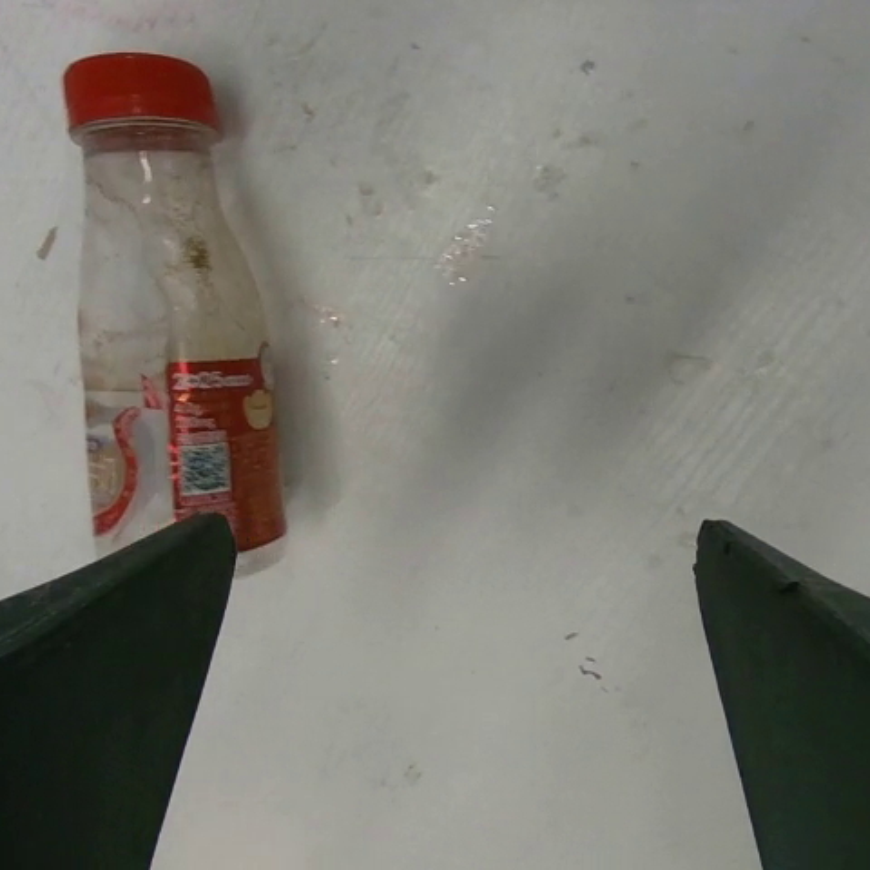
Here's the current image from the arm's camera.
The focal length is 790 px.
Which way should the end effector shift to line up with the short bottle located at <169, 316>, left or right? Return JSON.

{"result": "left"}

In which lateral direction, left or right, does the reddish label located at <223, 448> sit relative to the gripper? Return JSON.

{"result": "left"}

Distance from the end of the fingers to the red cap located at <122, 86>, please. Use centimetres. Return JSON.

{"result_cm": 15.4}

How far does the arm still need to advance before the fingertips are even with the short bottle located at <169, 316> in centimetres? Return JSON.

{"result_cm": 8.0}

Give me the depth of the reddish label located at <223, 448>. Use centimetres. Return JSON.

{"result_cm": 21.6}

